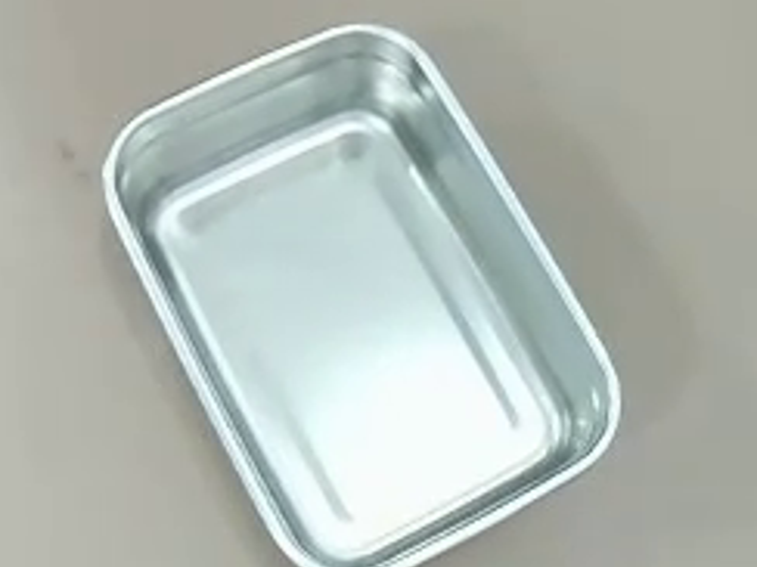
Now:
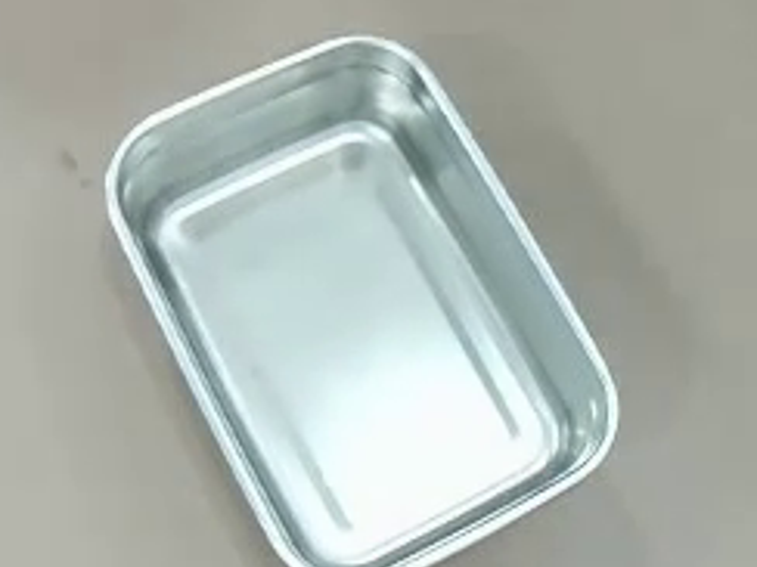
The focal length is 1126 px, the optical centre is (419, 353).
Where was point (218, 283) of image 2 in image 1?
[217, 275]
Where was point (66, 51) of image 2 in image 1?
[63, 42]
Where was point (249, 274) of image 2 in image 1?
[247, 265]
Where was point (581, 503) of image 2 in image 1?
[582, 494]
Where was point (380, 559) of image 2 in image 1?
[381, 551]
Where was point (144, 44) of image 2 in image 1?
[141, 36]
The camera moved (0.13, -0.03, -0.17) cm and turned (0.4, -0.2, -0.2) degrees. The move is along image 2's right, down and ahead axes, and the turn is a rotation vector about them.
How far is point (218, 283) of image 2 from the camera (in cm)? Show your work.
Match in image 1: (217, 275)
Lens distortion: small
Without the rotation = (217, 275) rotated by (-0.4, 0.2, 0.2) degrees = (221, 282)
Parallax in x = 221 - 218 = 3 px, too small to triangulate
Estimated depth: about 42.8 cm
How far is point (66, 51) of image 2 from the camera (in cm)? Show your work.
Match in image 1: (63, 42)
Lens distortion: too large to triangulate
Estimated depth: about 44.9 cm
